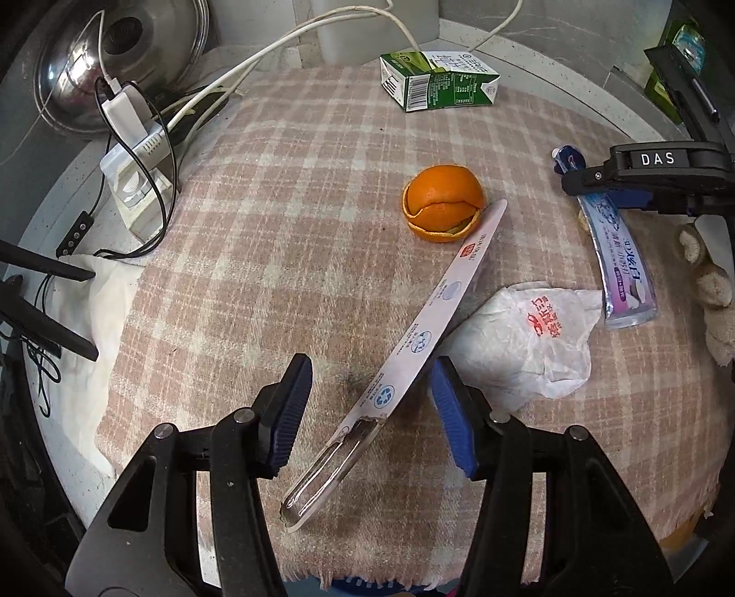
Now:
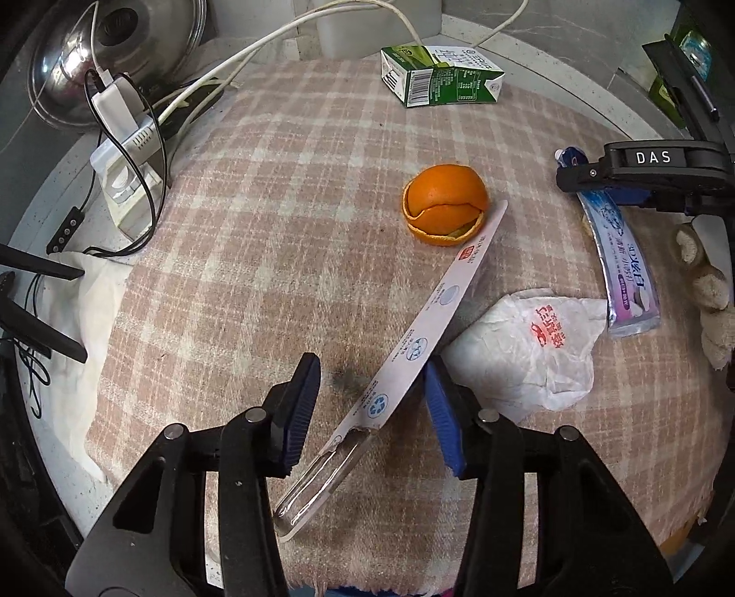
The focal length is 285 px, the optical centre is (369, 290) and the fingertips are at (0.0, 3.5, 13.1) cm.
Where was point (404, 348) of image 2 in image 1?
[409, 341]
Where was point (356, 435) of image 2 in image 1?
[363, 425]
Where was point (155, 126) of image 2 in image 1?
[165, 133]
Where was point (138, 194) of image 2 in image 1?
[149, 197]
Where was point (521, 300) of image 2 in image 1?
[517, 292]
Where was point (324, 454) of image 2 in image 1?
[332, 445]
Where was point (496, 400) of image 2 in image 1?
[495, 387]
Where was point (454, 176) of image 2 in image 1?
[452, 176]
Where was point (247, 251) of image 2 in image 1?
[256, 250]
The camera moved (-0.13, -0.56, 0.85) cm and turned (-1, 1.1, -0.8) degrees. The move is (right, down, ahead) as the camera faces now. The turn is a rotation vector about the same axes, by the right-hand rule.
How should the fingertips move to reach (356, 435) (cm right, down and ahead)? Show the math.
In image 1: (363, 425)
Lens distortion: too large to triangulate
Estimated depth ≈ 11.6 cm
Right of the camera ≈ -0.6 cm
Down from the camera ≈ 6.5 cm
Offset = (right, down, depth) - fingertips = (-0.6, 6.5, 11.6) - (0.0, 3.5, 13.1) = (-0.6, 3.0, -1.5) cm
Is that point where the fingertips would close? no
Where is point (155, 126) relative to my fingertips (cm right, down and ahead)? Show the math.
In image 1: (165, 133)
Lens distortion: too large to triangulate
Estimated depth ≈ 14.8 cm
Right of the camera ≈ -16.9 cm
Down from the camera ≈ -13.0 cm
Offset = (right, down, depth) - fingertips = (-16.9, -13.0, 14.8) - (0.0, 3.5, 13.1) = (-16.9, -16.5, 1.7) cm
Is that point where the fingertips would close? no
